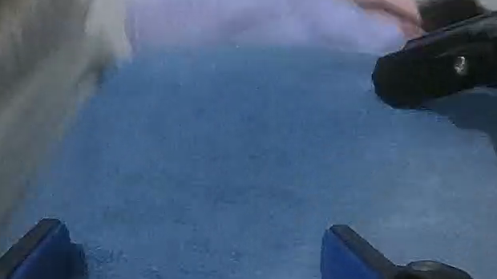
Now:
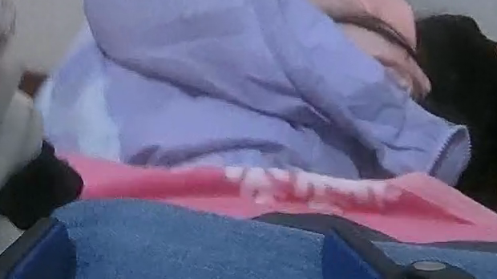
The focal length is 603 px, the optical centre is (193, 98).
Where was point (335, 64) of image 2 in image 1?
[343, 31]
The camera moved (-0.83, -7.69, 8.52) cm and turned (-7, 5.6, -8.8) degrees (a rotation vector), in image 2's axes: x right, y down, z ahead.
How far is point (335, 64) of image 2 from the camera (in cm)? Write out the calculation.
Match in image 1: (343, 31)
Lens distortion: too large to triangulate
Estimated depth ≈ 41.2 cm
